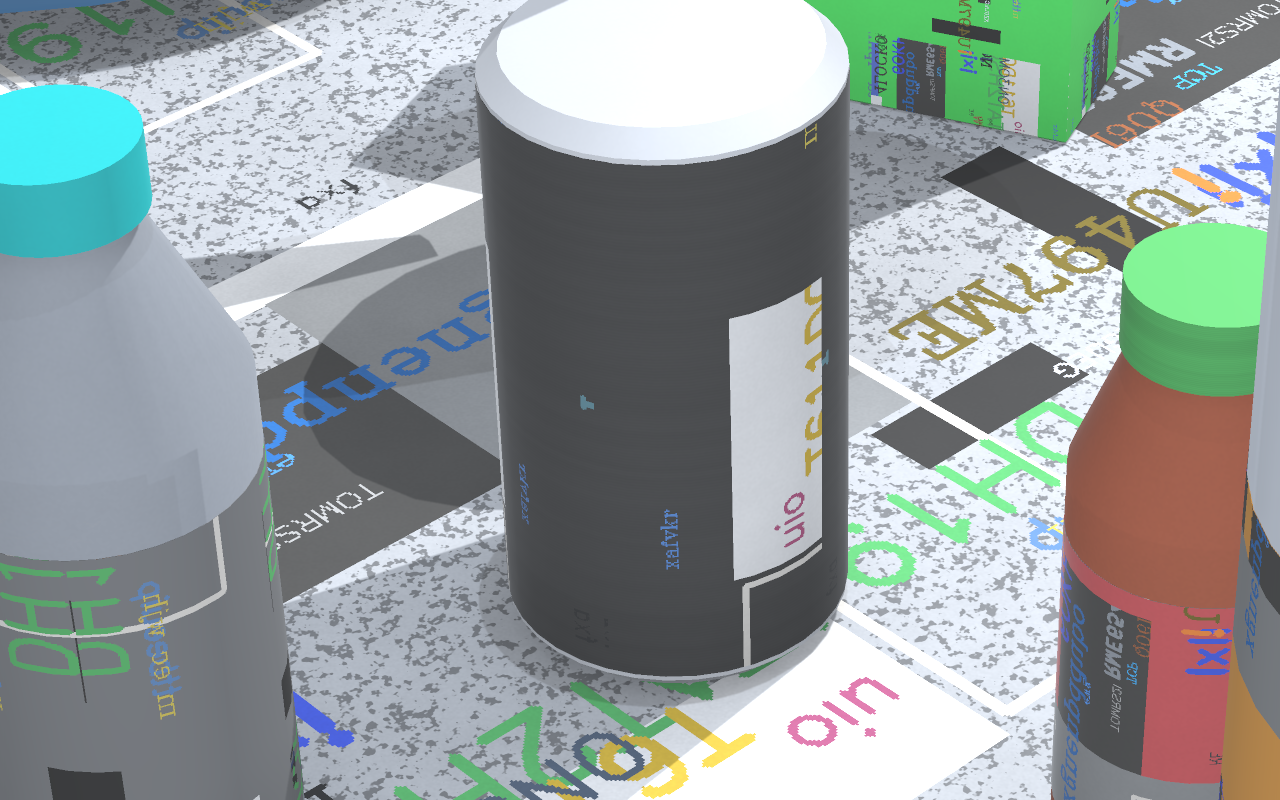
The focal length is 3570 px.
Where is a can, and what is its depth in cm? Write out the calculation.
Location: (669, 326)
Opposite edges: (492, 341), (848, 341)
Span in the image = 848 - 492 = 356 px
Real span ~ 6.5 cm
Depth = focal length * real span / span in the image = 3570 * 6.5 / 356 = 65.2 cm
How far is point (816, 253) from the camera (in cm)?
62.8
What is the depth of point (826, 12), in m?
0.83
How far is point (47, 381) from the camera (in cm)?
55.0
